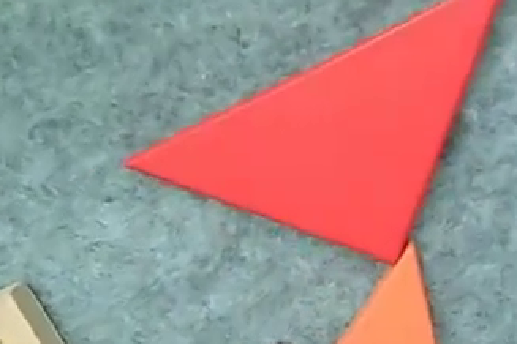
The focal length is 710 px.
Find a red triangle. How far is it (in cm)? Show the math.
Position in the image: (328, 153)
Opposite edges: (315, 67), (404, 245)
Size in pixels = sqrt((404 - 315)^2 + (245 - 67)^2) = 199 px
True size ≈ 4.7 cm
Depth = focal length * true size / size in pixels = 710 * 4.7 / 199 = 16.8 cm
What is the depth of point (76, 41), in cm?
17.1
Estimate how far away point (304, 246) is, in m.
0.179
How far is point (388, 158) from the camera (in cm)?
16.7
